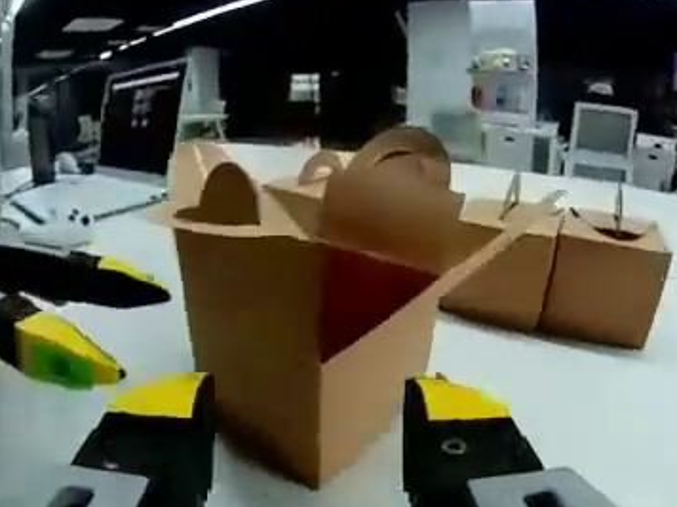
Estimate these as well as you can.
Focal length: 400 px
The scene depth at the monitor near <147, 124> is 70.5 cm.
Looking at the spot at pixel <478, 75> and the spot at pixel <135, 101>, the one further back is the spot at pixel <478, 75>.
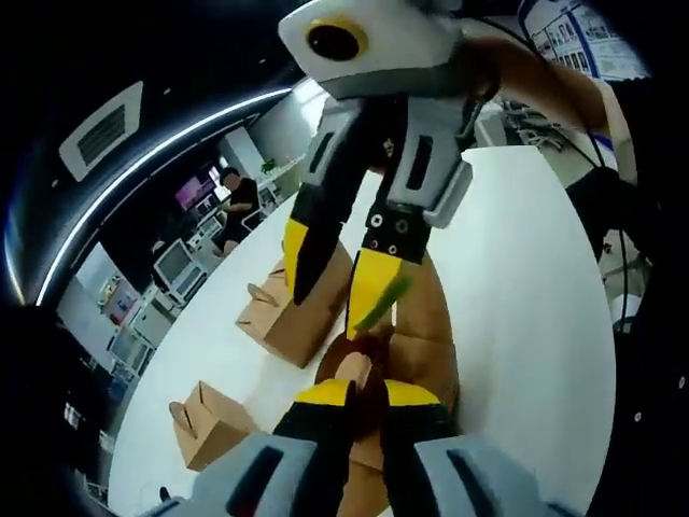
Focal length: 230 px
The scene depth at the person near <239, 205> is 205.7 cm.
Looking at the spot at pixel <253, 125> and the closed box near <296, 312>, the one further back is the spot at pixel <253, 125>.
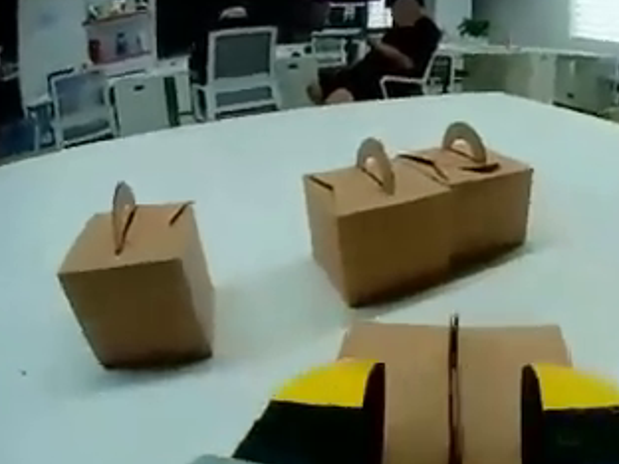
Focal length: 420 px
The scene depth at the spot at pixel <292, 274> is 38.3 cm.
Looking at the person near <401, 42> and the lone box near <137, 284>, the one further back is the person.
